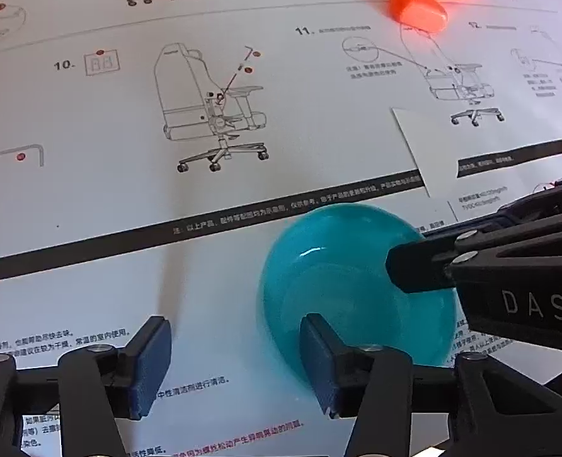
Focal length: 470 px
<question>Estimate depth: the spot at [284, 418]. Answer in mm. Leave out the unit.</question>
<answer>161</answer>
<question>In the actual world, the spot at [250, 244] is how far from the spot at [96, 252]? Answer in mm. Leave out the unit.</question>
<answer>61</answer>
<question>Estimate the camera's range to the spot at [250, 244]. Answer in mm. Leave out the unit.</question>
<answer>187</answer>
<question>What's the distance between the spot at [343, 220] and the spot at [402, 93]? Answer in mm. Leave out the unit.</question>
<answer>111</answer>
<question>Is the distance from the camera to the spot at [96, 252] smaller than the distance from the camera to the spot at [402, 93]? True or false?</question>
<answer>true</answer>
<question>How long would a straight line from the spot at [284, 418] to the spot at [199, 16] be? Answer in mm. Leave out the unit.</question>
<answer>208</answer>
